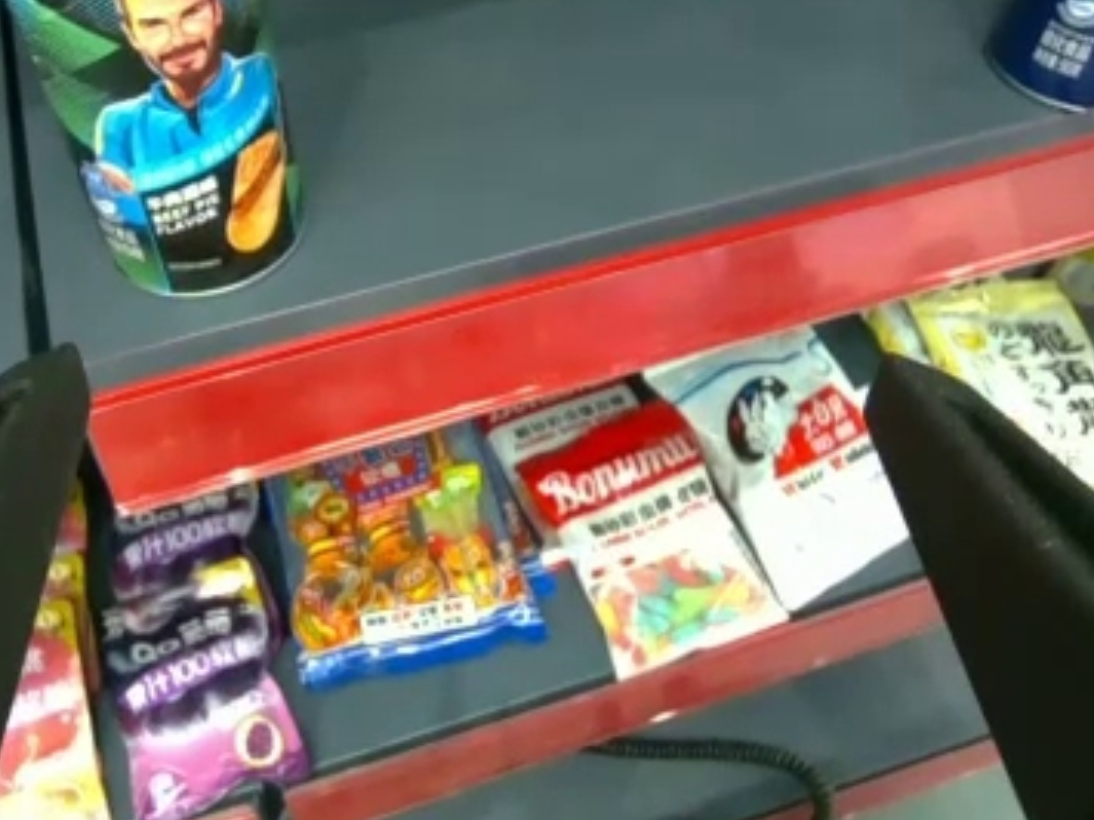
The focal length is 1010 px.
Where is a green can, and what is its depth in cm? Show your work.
Pixel: (149, 72)
Endpoints: (38, 86), (274, 39)
Size in the image = sqrt((274 - 38)**2 + (86 - 39)**2) = 241 px
Physical size ~ 6.1 cm
Distance = focal length * physical size / size in the image = 1010 * 6.1 / 241 = 25.6 cm
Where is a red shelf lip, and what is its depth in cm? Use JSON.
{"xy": [442, 365], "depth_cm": 30.9}
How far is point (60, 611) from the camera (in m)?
0.649
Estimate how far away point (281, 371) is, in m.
0.297
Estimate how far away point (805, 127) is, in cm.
34.1
